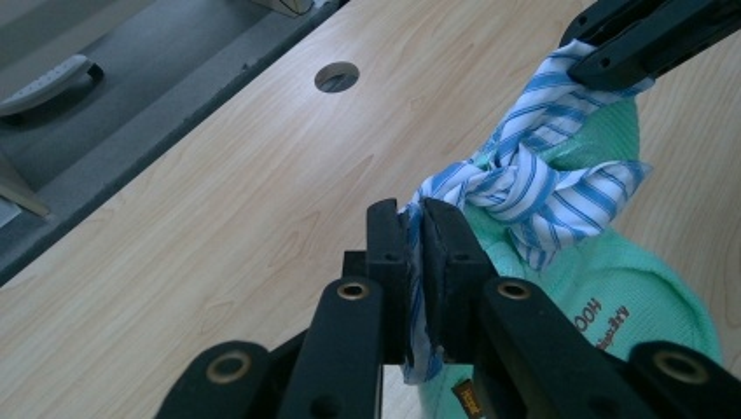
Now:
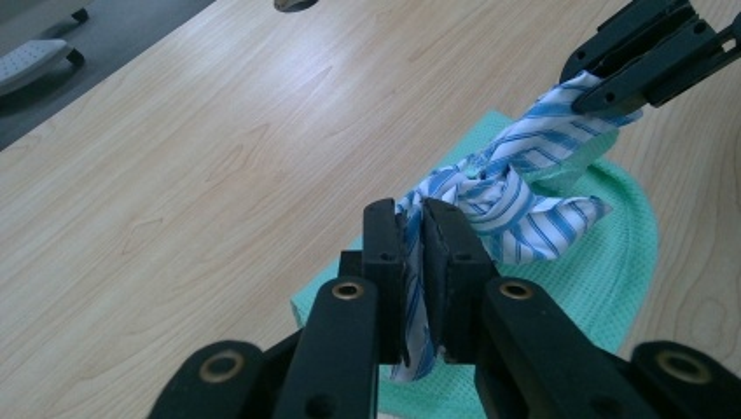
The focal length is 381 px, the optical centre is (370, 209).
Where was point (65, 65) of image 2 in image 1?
[85, 79]
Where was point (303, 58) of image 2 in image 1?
[347, 143]
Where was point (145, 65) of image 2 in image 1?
[201, 140]
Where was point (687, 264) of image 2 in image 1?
hidden
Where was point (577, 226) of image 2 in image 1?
moved
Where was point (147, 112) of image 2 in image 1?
[208, 191]
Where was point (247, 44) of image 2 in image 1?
[294, 124]
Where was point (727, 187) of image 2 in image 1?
[720, 299]
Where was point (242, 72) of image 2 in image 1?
[291, 154]
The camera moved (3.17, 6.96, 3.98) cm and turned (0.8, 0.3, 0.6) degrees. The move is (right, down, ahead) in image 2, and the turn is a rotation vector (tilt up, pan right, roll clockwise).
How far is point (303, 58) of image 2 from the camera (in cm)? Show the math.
Match in image 1: (347, 143)
Lens distortion: small
Corrected for the turn = (347, 143) rotated by (-0.8, -0.3, -0.6) degrees = (344, 149)
Parallax in y = 149 - 58 = 91 px
Pixels from centre = 149 - 209 = -60 px
Depth = (focal length × move down - pixels from centre × move ahead) / parallax = (381 × 6.96 - (-60) × 3.98) / 91 = (2651.76 - (-238.8)) / 91 = 2890.56 / 91 = 31.8 cm
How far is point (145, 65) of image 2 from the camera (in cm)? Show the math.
Match in image 1: (201, 140)
Lens distortion: small
Corrected for the turn = (201, 140) rotated by (-0.8, -0.3, -0.6) degrees = (198, 147)
Parallax in y = 147 - 65 = 82 px
Pixels from centre = 147 - 209 = -62 px
Depth = (focal length × move down - pixels from centre × move ahead) / parallax = (381 × 6.96 - (-62) × 3.98) / 82 = (2651.76 - (-246.76)) / 82 = 2898.52 / 82 = 35.3 cm
